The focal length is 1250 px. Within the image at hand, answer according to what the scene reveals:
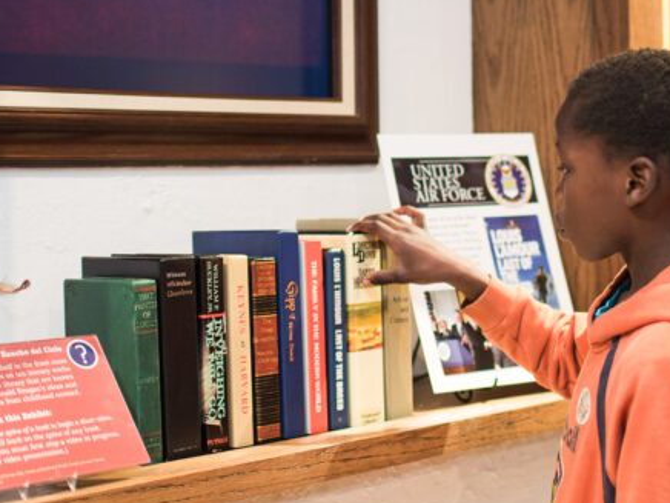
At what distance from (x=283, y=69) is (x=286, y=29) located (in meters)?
0.06

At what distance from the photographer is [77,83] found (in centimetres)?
167

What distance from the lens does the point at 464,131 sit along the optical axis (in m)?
2.22

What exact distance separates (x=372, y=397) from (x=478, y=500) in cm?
41

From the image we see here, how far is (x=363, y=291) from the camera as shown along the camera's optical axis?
1668mm

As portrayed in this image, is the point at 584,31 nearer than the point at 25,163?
No

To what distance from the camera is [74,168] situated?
168cm

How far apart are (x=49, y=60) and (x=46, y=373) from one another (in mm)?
483

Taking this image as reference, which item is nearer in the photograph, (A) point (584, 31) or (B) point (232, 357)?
(B) point (232, 357)

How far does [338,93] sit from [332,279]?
1.49ft

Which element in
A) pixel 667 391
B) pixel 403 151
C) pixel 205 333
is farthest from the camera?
pixel 403 151

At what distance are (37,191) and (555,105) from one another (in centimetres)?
90

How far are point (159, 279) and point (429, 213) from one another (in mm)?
525

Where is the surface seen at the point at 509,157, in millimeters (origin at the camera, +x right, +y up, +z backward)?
(280, 151, -1996)

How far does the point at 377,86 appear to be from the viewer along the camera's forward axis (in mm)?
2047

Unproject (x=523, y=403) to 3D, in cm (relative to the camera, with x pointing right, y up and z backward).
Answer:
(28, -23, -189)

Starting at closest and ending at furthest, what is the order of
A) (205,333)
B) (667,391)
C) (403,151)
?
(667,391) < (205,333) < (403,151)

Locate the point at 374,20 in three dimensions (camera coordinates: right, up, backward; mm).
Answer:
(64, 376, -2014)

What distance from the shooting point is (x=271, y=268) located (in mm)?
1572

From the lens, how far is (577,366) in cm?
169

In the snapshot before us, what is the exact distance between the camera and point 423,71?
214 centimetres

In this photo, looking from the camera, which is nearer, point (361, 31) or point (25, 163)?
point (25, 163)

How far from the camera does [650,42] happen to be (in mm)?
2021
